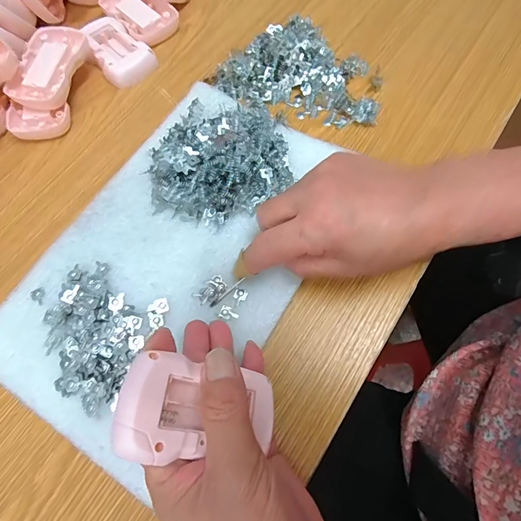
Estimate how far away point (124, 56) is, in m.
0.36
